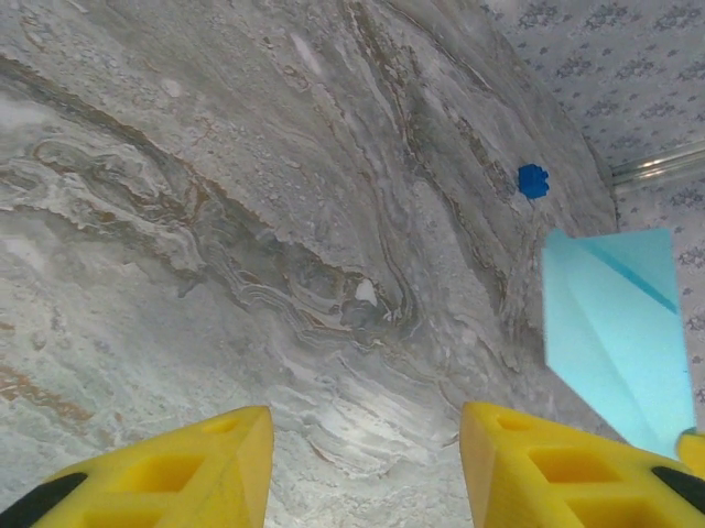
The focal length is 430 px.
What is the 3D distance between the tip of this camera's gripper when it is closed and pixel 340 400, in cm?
19.9

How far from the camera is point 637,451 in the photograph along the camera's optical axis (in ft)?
0.22

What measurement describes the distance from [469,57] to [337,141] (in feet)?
0.87

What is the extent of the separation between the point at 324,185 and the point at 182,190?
103 mm

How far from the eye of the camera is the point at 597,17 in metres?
0.55

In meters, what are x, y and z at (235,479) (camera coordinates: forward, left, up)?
(0.069, 0.020, -0.035)

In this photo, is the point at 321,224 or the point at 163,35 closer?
the point at 163,35

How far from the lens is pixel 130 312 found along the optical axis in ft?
0.68

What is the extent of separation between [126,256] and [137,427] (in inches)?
3.19

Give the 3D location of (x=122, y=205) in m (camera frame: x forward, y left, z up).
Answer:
(0.212, 0.116, 0.029)

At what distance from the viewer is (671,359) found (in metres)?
0.28

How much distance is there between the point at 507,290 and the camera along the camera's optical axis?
45.9cm

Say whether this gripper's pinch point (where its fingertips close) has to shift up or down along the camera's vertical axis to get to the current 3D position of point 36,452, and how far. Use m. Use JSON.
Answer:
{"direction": "down", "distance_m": 0.042}

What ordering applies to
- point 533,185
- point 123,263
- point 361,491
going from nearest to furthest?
point 123,263
point 361,491
point 533,185

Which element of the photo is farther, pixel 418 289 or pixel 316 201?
pixel 418 289

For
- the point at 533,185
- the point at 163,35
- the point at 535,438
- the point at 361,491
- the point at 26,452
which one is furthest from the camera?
the point at 533,185

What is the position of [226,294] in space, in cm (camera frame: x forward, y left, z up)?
(24.2, 7.4, -1.7)

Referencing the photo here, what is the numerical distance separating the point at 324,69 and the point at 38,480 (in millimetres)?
298

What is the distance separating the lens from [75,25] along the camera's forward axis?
0.691ft

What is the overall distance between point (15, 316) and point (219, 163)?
126 mm

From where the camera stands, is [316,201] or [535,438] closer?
[535,438]

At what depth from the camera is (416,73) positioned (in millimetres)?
410

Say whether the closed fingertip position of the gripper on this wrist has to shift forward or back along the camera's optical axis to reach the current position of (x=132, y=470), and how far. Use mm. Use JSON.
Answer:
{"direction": "back", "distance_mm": 26}

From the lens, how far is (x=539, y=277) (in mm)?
518

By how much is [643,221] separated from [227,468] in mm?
924

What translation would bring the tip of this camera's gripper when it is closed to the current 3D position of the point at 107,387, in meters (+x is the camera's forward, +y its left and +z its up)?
(0.102, 0.115, -0.021)

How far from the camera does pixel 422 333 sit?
352 mm
